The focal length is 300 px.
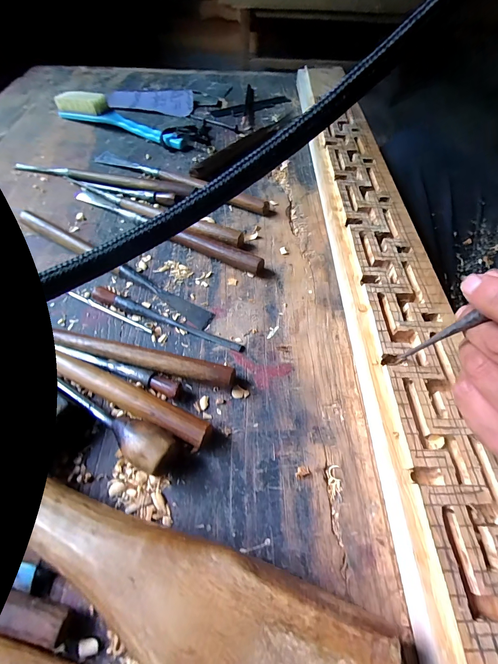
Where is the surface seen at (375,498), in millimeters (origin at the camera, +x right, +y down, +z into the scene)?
(87, 114, 204)

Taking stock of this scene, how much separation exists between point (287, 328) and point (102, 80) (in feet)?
2.07

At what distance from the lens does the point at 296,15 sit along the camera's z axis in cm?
139.2

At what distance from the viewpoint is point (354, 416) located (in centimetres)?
23.3

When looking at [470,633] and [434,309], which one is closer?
[470,633]

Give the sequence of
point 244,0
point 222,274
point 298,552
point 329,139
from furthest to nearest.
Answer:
point 244,0, point 329,139, point 222,274, point 298,552

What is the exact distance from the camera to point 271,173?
0.41m

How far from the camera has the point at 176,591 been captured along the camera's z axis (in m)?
0.14

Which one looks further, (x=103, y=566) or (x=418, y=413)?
(x=418, y=413)

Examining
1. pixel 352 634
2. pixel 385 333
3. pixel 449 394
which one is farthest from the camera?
pixel 385 333

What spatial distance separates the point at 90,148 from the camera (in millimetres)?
432

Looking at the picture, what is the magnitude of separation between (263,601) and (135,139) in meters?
0.55

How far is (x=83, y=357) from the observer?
250mm

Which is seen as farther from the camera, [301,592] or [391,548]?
[391,548]

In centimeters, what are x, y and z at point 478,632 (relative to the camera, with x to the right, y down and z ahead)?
(11.3, 14.9, 14.7)

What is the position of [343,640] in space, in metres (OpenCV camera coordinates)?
(0.042, 0.139, 0.134)

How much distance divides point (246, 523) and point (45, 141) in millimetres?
563

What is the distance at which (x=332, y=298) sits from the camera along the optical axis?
0.30 m

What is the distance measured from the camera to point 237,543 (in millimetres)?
190

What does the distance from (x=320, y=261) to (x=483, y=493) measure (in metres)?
0.23

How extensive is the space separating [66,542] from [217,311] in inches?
7.67

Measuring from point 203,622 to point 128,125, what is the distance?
57.1 centimetres

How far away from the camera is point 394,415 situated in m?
0.21
